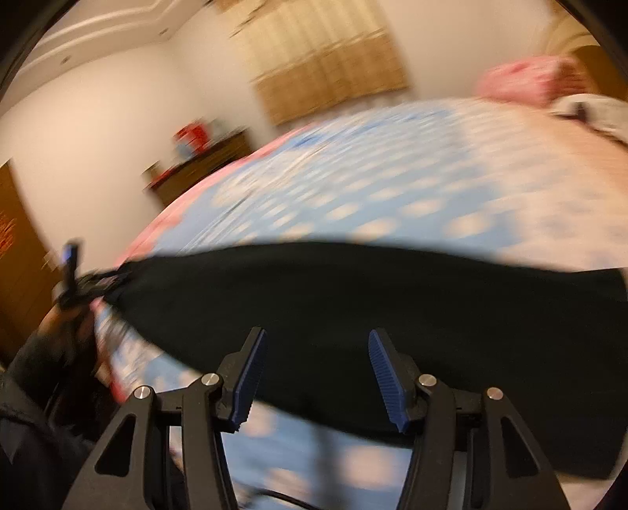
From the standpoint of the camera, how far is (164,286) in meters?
0.304

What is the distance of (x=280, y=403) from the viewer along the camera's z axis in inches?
5.79

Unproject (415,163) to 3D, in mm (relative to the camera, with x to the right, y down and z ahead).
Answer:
(149, -161, 315)

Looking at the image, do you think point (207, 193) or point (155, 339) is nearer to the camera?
point (155, 339)

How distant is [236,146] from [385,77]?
1.679 metres

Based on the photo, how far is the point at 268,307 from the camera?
0.199 metres

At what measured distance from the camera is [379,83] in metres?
1.590

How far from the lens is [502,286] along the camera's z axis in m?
0.122

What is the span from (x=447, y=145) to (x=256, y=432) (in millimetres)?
474

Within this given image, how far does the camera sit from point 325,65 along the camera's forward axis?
1.600 meters

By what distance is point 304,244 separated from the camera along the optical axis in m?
0.238

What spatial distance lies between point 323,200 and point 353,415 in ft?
0.864

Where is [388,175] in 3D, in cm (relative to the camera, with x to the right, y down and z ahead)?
(10.0, -13.2, 30.7)

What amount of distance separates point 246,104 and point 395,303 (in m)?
2.894

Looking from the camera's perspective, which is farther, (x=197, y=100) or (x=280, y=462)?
(x=197, y=100)

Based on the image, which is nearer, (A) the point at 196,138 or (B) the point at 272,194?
(B) the point at 272,194

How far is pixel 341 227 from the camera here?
0.806 feet
